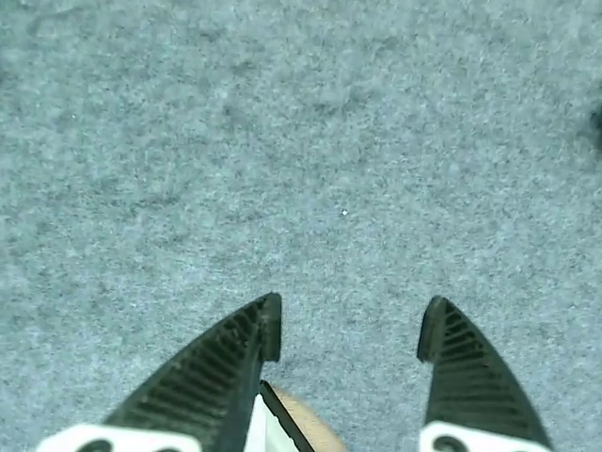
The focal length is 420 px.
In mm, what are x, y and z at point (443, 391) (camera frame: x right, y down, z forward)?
(28, 34, 88)

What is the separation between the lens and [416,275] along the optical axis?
0.694 ft

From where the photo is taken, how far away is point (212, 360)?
94 mm

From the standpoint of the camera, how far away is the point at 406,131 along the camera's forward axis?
0.648 feet

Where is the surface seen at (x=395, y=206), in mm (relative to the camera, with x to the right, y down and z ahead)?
(41, -10, 204)

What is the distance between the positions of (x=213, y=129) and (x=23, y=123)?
81mm

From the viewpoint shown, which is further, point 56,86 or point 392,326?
point 392,326

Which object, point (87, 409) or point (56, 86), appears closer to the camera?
point (56, 86)

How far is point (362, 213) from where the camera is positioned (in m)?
0.203

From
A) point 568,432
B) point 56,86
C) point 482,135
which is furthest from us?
point 568,432

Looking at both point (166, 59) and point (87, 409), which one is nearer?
point (166, 59)

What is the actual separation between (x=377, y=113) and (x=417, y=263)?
0.246ft

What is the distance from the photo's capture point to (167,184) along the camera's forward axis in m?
0.192

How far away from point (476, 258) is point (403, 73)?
9.6cm

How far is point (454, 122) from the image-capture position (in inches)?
7.83

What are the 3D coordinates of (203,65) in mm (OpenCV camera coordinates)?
(-47, -70, 185)

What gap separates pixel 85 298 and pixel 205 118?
101mm

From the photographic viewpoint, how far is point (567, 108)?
20.3cm

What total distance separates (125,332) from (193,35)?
0.140m

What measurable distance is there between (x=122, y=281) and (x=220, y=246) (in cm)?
4.9

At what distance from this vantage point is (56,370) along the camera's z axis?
0.670 ft

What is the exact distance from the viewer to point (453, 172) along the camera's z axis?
0.203 meters

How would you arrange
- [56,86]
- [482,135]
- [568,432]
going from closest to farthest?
[56,86] → [482,135] → [568,432]
